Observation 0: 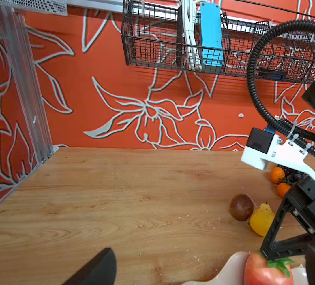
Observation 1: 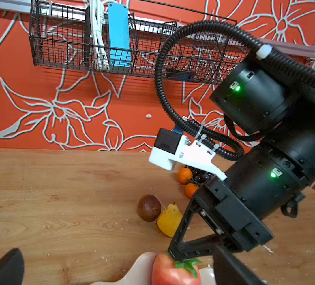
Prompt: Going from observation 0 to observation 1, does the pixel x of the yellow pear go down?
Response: Yes

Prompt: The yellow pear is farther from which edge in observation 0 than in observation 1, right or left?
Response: Left

